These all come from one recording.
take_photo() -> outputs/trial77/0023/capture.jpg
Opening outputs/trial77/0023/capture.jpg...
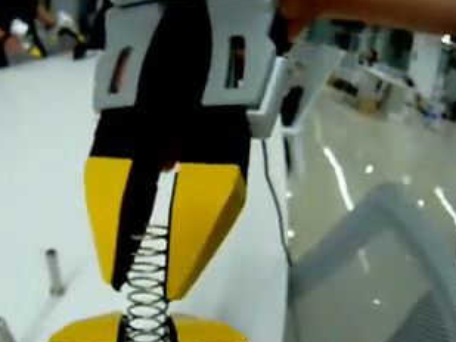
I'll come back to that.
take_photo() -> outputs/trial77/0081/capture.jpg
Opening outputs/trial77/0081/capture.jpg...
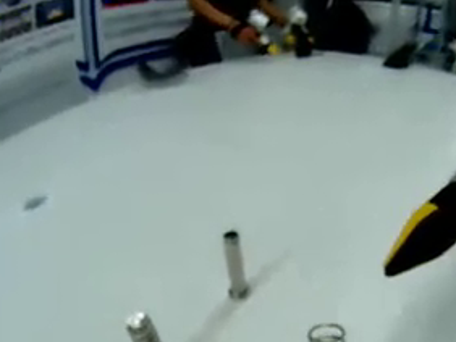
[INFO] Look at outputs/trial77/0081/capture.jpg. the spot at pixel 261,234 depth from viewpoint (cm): 32
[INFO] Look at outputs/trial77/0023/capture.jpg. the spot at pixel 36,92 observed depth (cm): 82
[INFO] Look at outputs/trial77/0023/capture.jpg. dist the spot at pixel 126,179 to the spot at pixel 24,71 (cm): 130
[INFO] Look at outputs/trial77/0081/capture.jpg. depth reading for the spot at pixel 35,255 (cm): 34
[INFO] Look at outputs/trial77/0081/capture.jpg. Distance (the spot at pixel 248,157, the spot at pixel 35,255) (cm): 31
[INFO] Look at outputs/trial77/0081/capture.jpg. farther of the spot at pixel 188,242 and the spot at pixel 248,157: spot at pixel 248,157
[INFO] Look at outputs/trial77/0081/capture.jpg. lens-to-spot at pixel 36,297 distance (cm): 28
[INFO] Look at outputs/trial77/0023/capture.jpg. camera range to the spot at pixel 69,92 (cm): 85
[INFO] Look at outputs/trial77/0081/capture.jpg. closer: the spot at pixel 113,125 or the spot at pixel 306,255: spot at pixel 306,255
